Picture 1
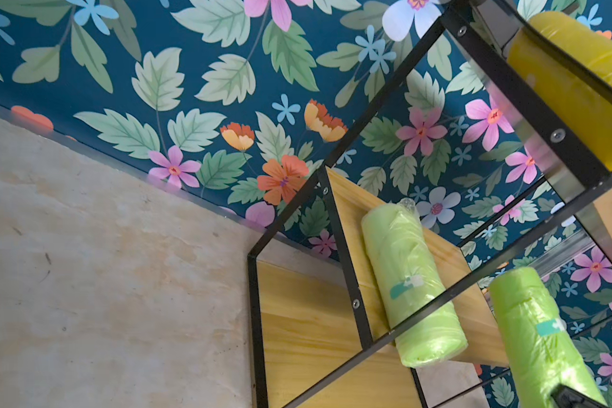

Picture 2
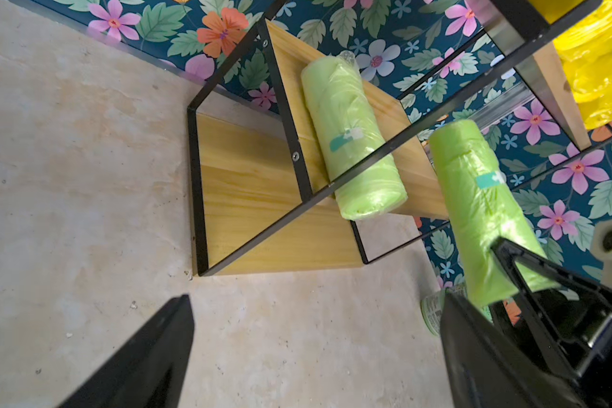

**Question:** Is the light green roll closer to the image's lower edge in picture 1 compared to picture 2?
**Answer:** yes

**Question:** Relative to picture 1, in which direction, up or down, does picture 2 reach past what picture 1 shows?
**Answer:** down

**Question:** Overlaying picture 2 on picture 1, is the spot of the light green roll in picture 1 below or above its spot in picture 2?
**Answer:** below

